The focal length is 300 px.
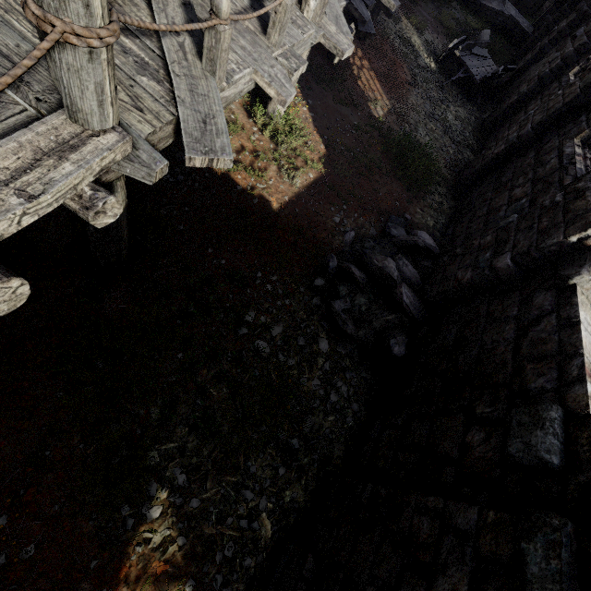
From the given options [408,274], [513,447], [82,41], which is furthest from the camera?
[408,274]

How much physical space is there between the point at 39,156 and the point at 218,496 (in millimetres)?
4054

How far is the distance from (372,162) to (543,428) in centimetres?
706

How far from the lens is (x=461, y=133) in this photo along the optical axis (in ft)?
35.5

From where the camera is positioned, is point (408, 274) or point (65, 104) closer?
point (65, 104)

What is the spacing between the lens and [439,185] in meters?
8.86

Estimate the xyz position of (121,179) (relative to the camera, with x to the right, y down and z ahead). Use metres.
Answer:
(-1.75, -1.16, 2.96)

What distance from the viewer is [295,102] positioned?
7441 mm

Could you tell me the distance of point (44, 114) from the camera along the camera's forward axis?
2.39 metres

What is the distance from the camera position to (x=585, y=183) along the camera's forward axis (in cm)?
428

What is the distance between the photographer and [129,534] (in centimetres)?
332

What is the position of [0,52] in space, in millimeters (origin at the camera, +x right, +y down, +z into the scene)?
(-2363, -1949, 2367)

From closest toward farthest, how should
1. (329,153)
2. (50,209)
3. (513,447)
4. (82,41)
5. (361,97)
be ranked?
(82,41)
(50,209)
(513,447)
(329,153)
(361,97)

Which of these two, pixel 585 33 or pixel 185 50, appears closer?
pixel 185 50

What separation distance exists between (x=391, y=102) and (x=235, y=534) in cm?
1160

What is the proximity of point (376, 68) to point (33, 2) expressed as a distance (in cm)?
1098

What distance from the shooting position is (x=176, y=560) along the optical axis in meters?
3.41

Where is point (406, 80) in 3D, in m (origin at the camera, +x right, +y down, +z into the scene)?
(3.97, -7.66, 10.54)

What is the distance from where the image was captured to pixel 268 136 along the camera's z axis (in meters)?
6.49

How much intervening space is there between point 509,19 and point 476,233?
821 inches

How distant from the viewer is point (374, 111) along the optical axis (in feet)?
29.2

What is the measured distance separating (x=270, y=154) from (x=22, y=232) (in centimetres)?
455

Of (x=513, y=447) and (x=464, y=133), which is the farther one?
(x=464, y=133)
